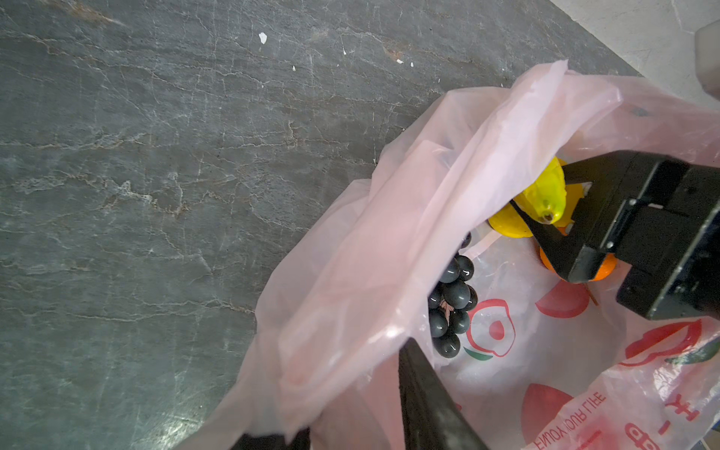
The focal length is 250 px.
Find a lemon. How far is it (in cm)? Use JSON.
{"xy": [506, 228], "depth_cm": 19.8}
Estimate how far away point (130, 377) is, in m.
0.14
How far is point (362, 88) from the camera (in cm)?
23.3
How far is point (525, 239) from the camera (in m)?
0.24
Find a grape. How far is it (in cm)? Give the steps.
Position in the image: (452, 300)
Opposite edges: (453, 282), (461, 308)
Size in the image = √((461 − 453)² + (308 − 282)²) = 27 px
Real size ≈ 1.8 cm
Depth = focal length × real size / size in the image = 250 × 1.8 / 27 = 16.7 cm
